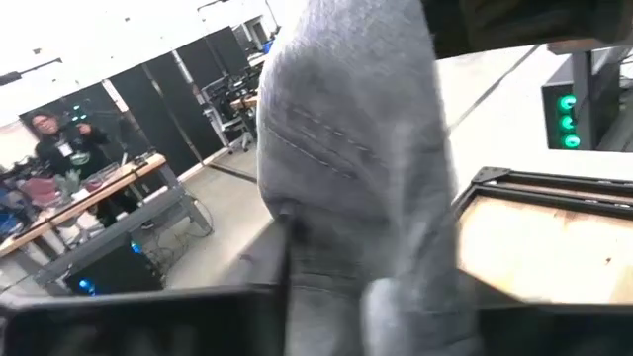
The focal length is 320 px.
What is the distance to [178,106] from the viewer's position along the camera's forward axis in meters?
4.518

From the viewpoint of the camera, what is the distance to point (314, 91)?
0.092 m

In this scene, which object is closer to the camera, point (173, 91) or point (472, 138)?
point (472, 138)

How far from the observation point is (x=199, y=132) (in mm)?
4749

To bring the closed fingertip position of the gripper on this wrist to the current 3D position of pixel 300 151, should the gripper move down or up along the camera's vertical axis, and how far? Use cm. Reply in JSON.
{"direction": "up", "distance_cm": 2.8}

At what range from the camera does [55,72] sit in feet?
9.230

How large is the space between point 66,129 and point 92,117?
0.226 metres

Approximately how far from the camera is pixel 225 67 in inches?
160.75

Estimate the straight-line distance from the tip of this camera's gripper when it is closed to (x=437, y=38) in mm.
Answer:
75

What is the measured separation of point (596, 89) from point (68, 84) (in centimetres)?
413.0

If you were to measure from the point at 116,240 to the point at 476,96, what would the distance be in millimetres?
3532

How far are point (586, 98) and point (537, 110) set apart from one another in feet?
4.488

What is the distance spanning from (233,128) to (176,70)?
1085 millimetres

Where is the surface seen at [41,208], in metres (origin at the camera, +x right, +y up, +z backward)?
(-2.172, -0.215, -2.477)

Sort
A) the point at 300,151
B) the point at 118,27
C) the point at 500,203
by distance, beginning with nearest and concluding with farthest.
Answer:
1. the point at 300,151
2. the point at 500,203
3. the point at 118,27

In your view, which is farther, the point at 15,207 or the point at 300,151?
the point at 15,207

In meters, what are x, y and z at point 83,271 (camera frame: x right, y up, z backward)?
(-1.691, -0.652, -2.277)

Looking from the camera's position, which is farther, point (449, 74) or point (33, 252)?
point (449, 74)

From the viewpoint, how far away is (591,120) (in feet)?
4.555

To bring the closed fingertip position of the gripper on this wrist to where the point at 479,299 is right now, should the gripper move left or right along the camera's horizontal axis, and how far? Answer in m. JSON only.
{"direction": "right", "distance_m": 0.020}

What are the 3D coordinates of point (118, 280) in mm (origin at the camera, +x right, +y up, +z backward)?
(-1513, -752, -2393)

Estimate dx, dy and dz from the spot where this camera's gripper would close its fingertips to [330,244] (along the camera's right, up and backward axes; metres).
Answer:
(-0.006, -0.002, 0.005)

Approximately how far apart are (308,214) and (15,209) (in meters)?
3.301

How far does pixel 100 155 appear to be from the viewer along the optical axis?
2.923 m

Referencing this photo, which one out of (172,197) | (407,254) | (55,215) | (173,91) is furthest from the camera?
(173,91)

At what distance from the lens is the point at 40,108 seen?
9.789 ft

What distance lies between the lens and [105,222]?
323.3 cm
